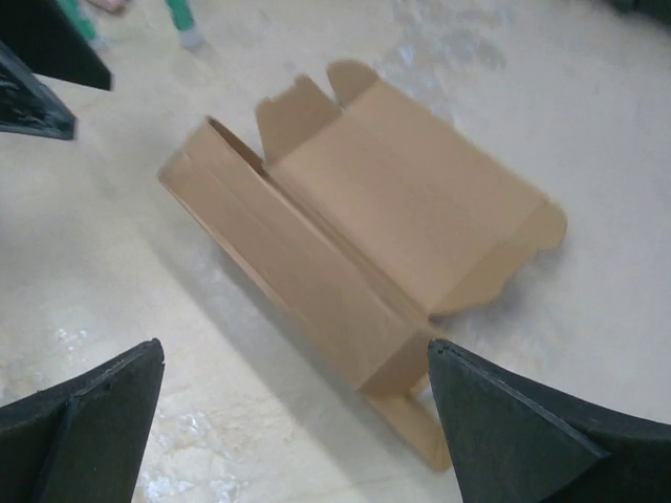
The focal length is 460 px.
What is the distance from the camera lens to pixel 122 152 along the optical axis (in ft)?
1.270

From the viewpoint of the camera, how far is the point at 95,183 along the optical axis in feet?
1.232

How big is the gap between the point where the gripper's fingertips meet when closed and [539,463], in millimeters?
81

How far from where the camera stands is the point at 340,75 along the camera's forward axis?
0.416m

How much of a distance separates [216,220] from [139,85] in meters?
0.233

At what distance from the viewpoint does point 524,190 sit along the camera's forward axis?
0.375 m

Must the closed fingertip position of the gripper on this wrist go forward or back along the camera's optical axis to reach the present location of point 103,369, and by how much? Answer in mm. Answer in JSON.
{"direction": "back", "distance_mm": 38}

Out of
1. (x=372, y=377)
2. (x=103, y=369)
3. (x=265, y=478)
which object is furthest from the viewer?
(x=265, y=478)

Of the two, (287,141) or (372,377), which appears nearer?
(372,377)

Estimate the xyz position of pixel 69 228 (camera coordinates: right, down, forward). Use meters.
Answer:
(-0.220, -0.019, 0.360)

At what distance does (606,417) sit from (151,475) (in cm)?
29.7

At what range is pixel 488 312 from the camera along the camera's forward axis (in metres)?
0.338

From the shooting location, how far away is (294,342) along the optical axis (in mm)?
328

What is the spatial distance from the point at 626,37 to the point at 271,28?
0.328m

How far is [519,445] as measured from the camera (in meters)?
0.090

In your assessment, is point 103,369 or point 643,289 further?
point 643,289

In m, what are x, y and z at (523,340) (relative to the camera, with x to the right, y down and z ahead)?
(0.132, 0.063, 0.331)

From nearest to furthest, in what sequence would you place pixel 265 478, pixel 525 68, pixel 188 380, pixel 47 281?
pixel 265 478, pixel 188 380, pixel 47 281, pixel 525 68

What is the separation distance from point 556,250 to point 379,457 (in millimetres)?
202

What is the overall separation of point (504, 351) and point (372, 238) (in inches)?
4.91

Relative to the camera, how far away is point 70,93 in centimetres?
41.2

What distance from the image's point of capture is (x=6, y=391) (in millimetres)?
312

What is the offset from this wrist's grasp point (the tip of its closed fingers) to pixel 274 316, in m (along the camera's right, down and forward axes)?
(-0.033, 0.020, 0.187)

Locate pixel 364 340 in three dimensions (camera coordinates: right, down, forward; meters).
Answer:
(0.014, 0.045, 0.232)

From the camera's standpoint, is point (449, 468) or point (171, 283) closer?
point (449, 468)

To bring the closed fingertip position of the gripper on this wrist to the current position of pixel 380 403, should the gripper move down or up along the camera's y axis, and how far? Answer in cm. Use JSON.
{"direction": "down", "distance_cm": 5.6}

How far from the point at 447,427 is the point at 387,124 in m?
0.310
